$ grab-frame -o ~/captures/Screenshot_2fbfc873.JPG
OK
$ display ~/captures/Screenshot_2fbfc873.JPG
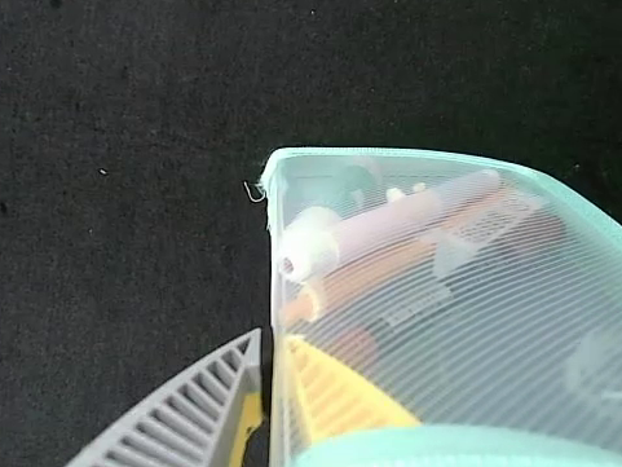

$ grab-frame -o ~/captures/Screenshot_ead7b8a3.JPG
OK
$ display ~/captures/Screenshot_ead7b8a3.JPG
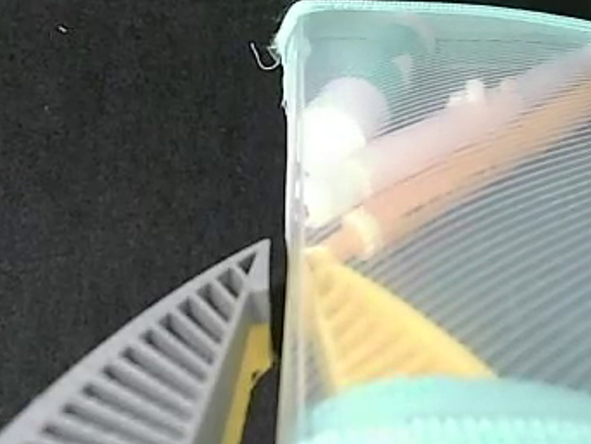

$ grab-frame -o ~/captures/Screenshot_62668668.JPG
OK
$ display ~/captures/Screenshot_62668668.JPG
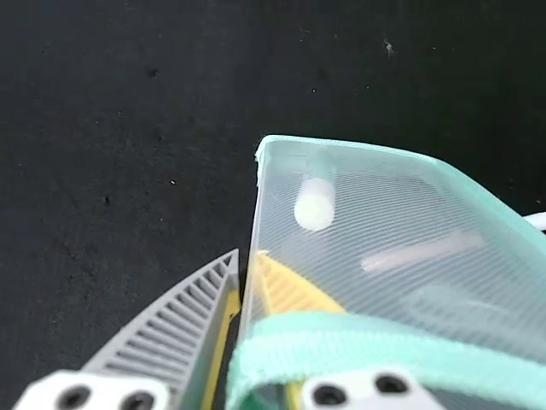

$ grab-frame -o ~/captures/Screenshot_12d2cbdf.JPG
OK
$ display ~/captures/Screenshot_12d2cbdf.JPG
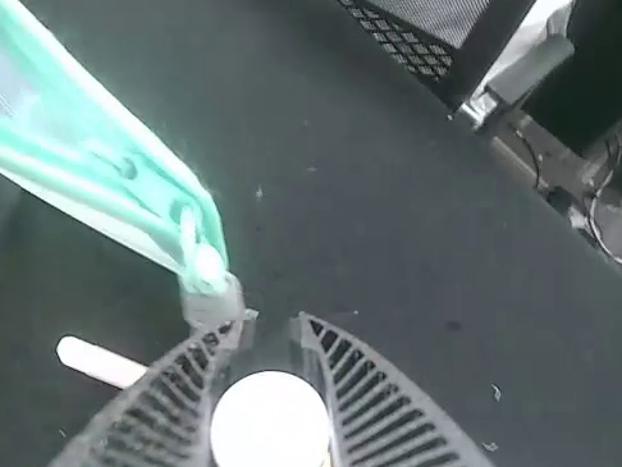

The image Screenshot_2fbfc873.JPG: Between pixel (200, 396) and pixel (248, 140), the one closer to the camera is pixel (200, 396).
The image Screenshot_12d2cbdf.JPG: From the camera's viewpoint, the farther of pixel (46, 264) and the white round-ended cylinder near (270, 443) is pixel (46, 264).
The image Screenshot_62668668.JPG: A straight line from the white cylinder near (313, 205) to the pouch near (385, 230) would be 39 mm long.
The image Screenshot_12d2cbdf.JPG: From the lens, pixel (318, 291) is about 358 mm away.
